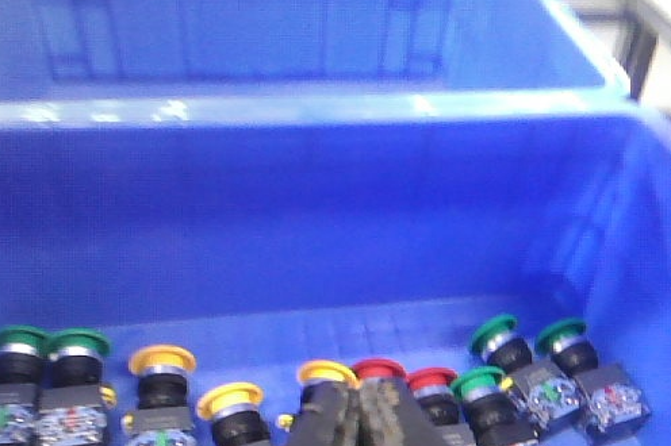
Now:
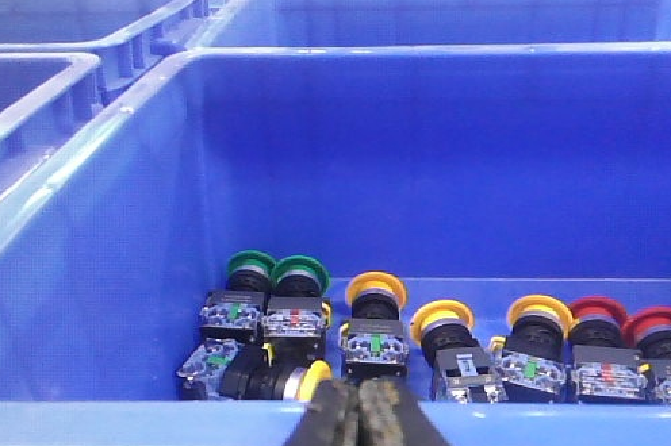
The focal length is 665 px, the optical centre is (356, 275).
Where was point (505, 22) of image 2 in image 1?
out of view
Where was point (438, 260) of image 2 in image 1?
[230, 302]
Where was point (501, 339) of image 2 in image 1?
[288, 419]
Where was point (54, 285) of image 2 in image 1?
out of view
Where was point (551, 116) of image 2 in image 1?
[332, 178]
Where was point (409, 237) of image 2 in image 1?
[196, 286]
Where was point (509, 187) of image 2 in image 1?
[295, 238]
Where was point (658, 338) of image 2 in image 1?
[429, 402]
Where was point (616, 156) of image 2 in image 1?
[397, 207]
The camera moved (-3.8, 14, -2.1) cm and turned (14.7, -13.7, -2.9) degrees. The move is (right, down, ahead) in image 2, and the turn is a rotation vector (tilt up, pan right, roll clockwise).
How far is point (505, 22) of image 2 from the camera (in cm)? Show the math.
In image 1: out of view, so can't triangulate
Depth ≈ 65.0 cm
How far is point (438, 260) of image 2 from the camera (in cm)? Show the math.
In image 1: (230, 302)
Lens distortion: small
Without the rotation = (230, 302) rotated by (-14.7, 13.7, 2.9) degrees = (384, 475)
Shift in y = 475 - 260 = 215 px
Pixels from centre = 475 - 275 = 200 px
Depth = (focal length · move down - pixels from centre · move ahead) / shift = (665 · 14 - 200 · (-2.1)) / 215 = (9310 - (-420)) / 215 = 9730 / 215 = 45.3 cm
